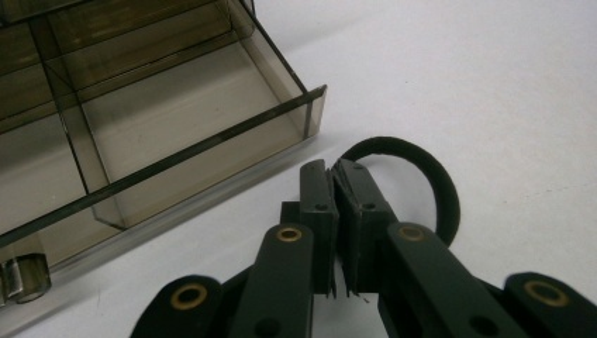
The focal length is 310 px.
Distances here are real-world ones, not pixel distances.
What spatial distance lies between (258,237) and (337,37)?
0.101 metres

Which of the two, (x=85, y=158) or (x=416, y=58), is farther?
(x=416, y=58)

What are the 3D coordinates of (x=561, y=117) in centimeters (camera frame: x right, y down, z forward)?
(11.4, -2.2, 13.2)

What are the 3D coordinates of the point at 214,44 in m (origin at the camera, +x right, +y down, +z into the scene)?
(-0.038, -0.057, 0.139)

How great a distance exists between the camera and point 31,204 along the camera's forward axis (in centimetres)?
11.0

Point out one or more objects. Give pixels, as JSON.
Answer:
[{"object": "black elastic hair band", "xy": [438, 185]}]

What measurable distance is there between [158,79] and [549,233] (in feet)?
0.548

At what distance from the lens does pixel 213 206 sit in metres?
0.112

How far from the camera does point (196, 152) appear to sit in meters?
0.086

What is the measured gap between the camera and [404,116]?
13.0 cm

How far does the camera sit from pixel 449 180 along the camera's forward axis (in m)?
0.098

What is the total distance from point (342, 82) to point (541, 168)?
8.8cm

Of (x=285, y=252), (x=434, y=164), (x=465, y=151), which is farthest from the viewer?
(x=465, y=151)

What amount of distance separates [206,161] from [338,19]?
10.5 cm

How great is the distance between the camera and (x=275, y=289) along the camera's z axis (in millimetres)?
51

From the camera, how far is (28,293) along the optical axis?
0.267ft

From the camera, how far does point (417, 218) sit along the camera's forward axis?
4.28 inches

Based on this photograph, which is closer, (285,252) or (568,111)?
(285,252)
